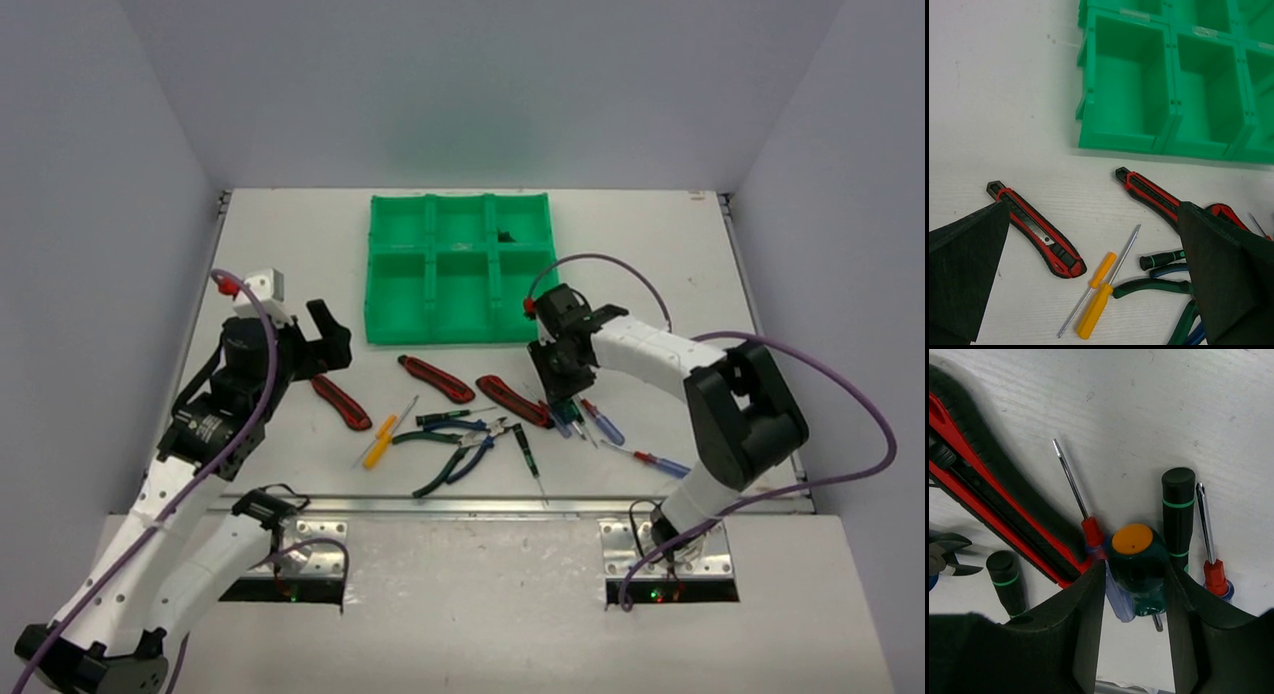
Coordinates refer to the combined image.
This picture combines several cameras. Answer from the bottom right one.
Is the closest approach of the TCP's axis to the red utility knife at x=981, y=475 within 5 centimetres?
no
would 3.5 centimetres of forward travel leave the gripper short of the red utility knife at x=981, y=475
no
